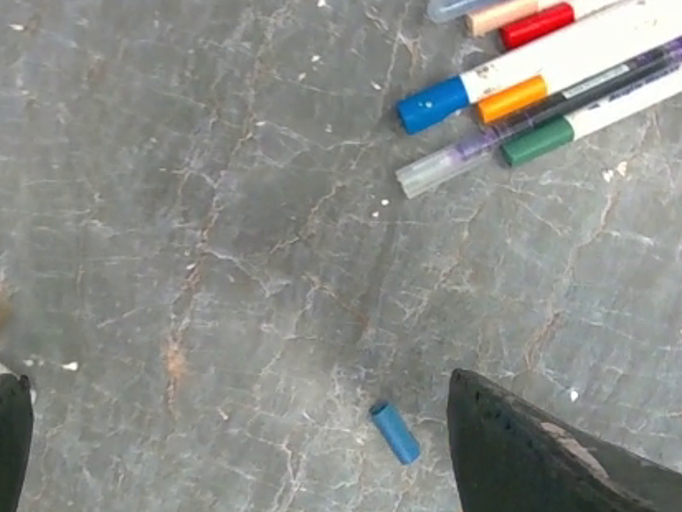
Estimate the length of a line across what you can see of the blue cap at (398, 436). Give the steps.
Real span ≈ 3.5 cm
Endpoints: (376, 404), (415, 461)
Apparent span = √((415 − 376)² + (461 − 404)²) = 69 px
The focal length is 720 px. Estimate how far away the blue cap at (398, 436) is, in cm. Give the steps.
Depth = focal length × real span ÷ apparent span = 720 × 3.5 ÷ 69 = 36.5 cm
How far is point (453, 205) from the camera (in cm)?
34.6
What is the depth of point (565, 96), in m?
0.325
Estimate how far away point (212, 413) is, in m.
0.375
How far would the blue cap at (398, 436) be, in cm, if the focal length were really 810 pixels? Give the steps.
Depth = focal length × real span ÷ apparent span = 810 × 3.5 ÷ 69 = 41.1 cm
